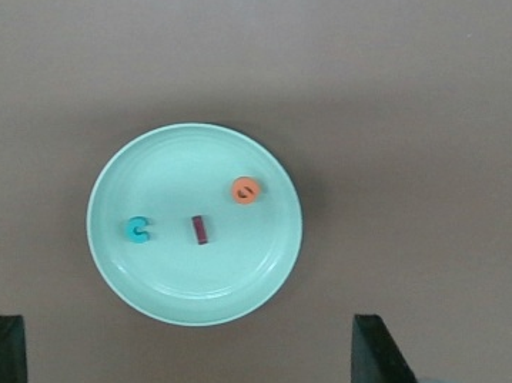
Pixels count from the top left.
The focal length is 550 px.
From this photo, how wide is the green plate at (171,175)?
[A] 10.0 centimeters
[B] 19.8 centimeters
[B] 19.8 centimeters
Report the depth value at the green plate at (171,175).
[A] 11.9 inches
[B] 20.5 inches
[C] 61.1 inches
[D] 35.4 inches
[B] 20.5 inches
